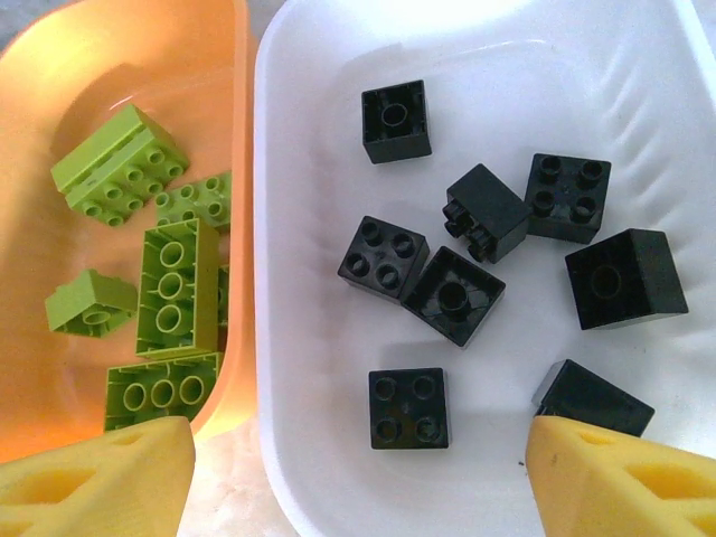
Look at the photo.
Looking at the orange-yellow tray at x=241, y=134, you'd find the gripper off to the right in this shot.
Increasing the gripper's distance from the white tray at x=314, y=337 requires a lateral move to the right.
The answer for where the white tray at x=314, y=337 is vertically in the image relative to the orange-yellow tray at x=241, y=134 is down.
